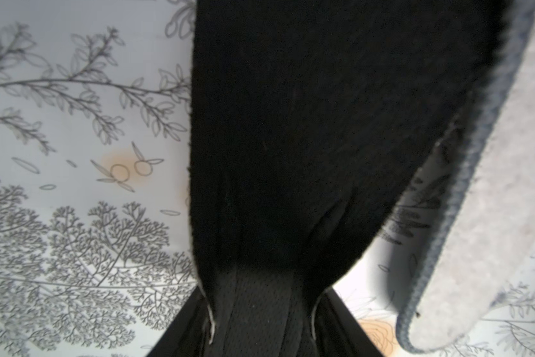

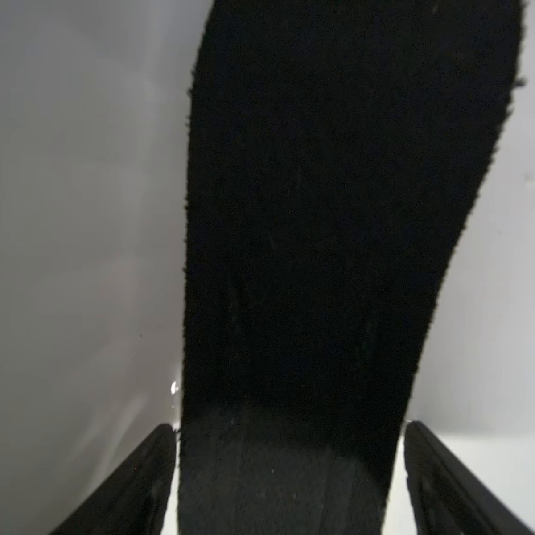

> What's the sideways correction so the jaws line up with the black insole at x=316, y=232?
8 mm right.
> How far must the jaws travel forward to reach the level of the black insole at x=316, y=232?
Around 15 mm forward.
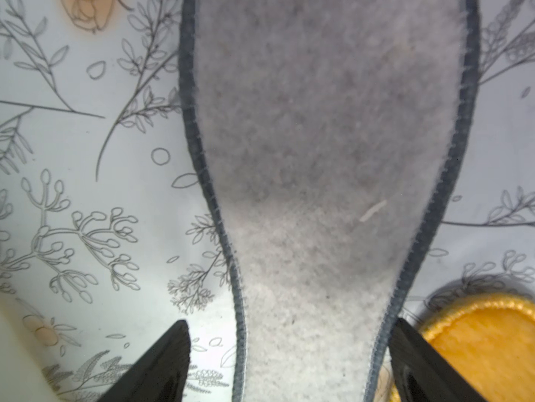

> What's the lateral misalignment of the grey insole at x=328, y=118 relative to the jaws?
I'd say 13 mm right.
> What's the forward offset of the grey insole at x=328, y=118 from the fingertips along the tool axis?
I'd say 16 mm.
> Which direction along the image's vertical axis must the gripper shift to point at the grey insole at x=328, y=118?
Up, as the camera sees it.
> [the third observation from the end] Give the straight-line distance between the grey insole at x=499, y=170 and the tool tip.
Around 94 mm, I'd say.
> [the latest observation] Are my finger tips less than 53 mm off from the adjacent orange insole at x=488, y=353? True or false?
false
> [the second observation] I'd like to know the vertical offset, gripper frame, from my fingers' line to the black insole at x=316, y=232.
Just 58 mm up.
